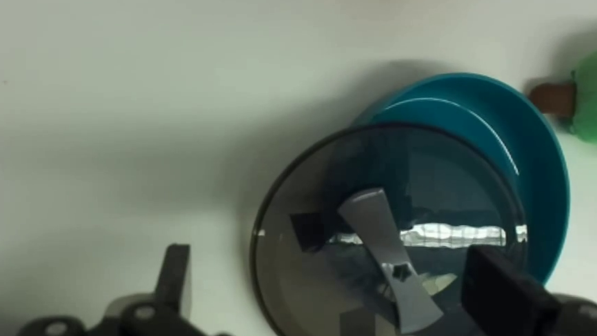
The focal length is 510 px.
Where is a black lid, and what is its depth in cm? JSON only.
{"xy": [391, 195], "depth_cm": 19.7}
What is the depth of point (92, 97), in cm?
19.9
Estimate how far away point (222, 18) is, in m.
0.209
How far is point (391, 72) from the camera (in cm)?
22.9
